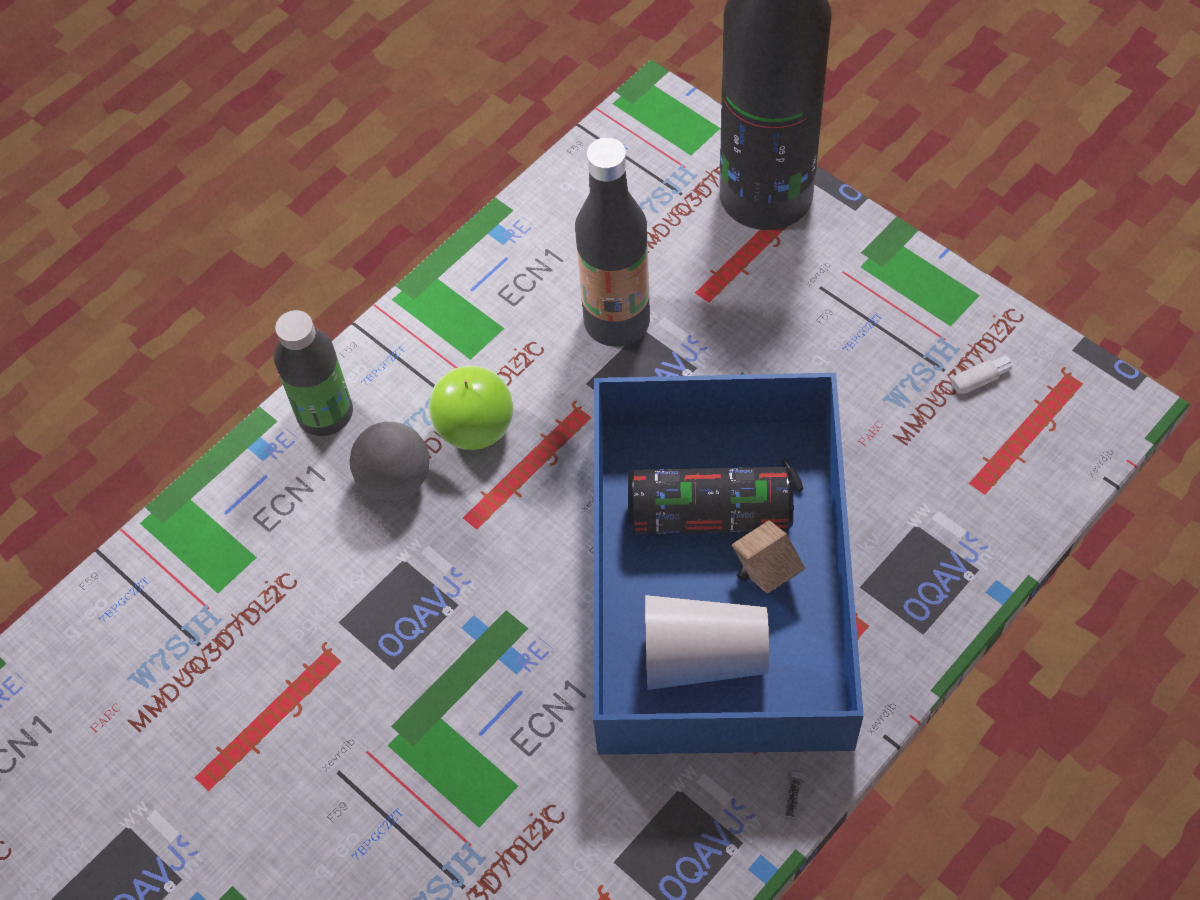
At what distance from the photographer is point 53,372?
2.673m

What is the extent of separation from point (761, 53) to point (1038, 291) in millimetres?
1397

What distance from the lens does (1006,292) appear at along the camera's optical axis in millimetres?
1538

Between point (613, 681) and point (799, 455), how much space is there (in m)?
0.258

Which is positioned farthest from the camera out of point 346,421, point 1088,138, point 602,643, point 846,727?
point 1088,138

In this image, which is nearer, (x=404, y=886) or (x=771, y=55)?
(x=404, y=886)

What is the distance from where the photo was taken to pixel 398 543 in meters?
1.440

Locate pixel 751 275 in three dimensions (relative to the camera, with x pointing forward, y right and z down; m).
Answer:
(1.560, 0.138, -0.159)

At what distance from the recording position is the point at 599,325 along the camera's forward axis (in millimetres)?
1505

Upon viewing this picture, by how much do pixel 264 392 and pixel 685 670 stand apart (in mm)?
1469

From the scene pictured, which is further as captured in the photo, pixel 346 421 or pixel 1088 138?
pixel 1088 138

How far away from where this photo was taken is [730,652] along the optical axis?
1311mm

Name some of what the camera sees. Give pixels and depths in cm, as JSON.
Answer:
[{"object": "bottle", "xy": [311, 375], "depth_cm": 141.4}, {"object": "can", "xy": [709, 500], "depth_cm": 138.7}]

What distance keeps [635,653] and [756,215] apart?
1.437 feet

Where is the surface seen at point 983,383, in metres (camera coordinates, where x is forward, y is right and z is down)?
(1.482, 0.331, -0.057)

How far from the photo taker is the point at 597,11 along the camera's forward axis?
2.999 metres

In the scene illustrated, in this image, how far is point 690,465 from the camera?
1461mm

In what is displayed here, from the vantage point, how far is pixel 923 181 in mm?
2783
